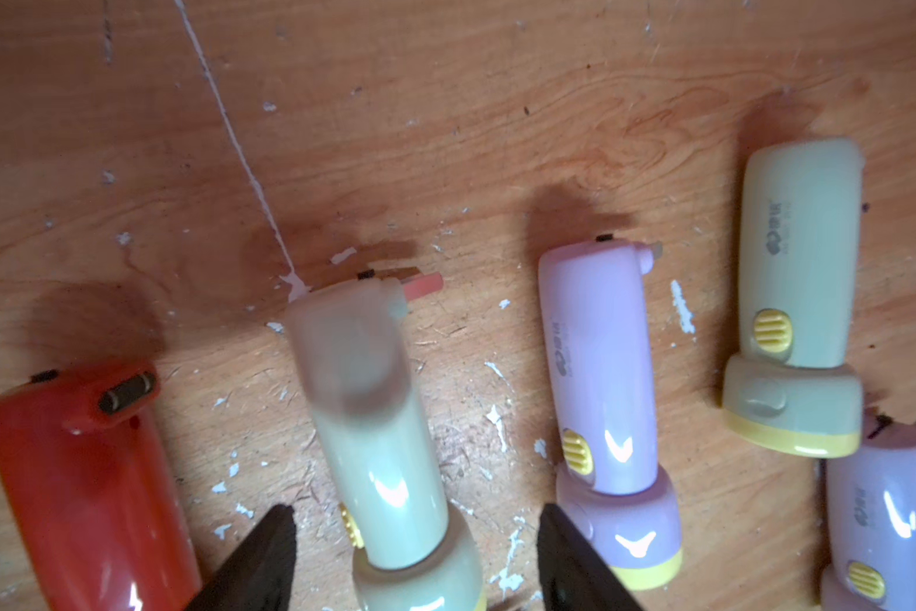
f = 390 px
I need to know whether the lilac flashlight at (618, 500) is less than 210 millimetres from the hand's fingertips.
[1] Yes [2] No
1
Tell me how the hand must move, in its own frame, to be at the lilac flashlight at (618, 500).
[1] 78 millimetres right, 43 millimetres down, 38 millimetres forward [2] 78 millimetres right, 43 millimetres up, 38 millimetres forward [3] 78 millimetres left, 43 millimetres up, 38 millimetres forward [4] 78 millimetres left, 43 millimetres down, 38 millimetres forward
1
